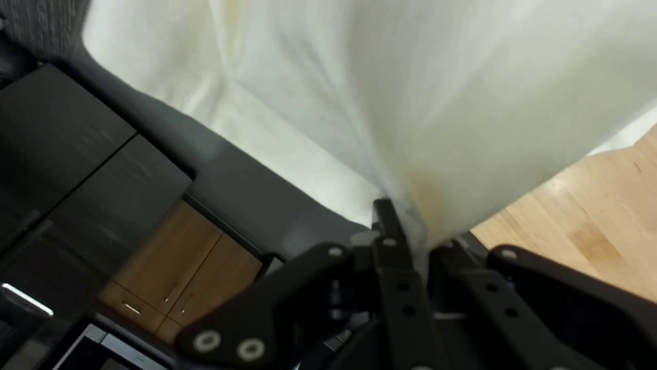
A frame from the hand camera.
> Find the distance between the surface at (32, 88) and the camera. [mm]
Roughly 1873mm.
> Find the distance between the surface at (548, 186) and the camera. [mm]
Roughly 313mm.
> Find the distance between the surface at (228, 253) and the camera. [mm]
Roughly 2447mm.
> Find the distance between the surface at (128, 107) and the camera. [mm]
Roughly 2080mm.
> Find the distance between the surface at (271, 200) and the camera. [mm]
Roughly 2172mm.
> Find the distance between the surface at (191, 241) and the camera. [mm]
Roughly 2307mm.
